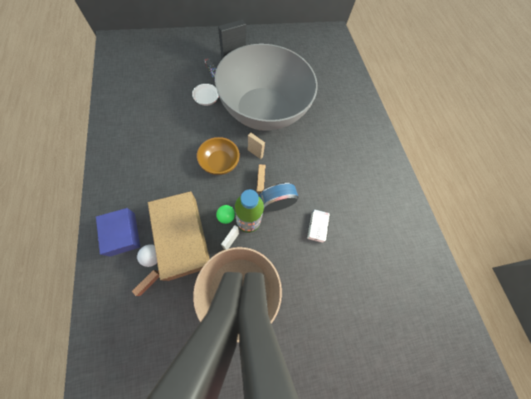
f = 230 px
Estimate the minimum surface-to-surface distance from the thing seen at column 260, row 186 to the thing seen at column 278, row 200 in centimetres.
1 centimetre.

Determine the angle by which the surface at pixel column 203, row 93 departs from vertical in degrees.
89°.

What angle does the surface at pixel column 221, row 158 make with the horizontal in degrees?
0°.

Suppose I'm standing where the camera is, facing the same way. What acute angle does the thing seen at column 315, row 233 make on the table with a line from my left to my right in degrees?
77°.

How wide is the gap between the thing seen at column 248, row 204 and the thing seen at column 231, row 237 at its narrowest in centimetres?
1 centimetre.

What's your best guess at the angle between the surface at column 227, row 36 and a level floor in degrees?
90°.

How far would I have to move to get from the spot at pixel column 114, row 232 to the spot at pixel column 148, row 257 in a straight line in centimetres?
9 centimetres.

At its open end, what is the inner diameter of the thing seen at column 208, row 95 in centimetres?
7 centimetres.

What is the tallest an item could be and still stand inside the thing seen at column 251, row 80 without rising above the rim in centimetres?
9 centimetres.

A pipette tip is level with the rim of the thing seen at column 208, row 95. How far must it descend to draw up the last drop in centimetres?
1 centimetre.

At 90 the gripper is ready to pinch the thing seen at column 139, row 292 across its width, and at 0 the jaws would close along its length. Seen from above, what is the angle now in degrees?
50°.

